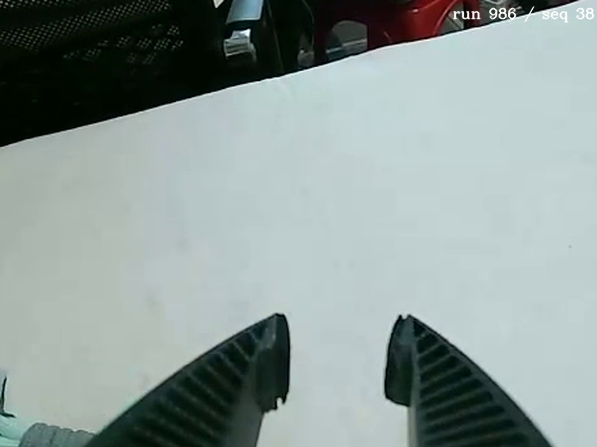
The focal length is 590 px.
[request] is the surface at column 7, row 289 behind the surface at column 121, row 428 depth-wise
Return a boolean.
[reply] true
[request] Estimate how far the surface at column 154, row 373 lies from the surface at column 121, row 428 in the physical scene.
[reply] about 0.144 metres
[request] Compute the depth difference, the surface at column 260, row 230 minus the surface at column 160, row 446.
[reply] about 0.184 metres
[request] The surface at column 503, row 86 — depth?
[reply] about 0.329 metres
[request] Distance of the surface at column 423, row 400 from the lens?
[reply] about 0.097 metres
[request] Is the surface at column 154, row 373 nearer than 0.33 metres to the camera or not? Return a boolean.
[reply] true
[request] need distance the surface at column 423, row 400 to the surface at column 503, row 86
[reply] about 0.272 metres
